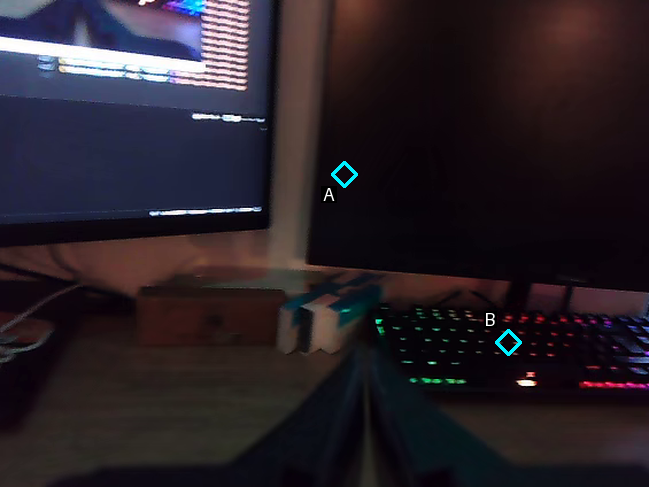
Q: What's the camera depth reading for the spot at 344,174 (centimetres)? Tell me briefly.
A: Close to 47.3 centimeters.
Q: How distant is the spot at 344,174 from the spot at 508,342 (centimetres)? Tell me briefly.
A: Looks like 24.5 centimeters.
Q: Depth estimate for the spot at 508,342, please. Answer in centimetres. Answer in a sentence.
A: I'd estimate 52.7 centimeters.
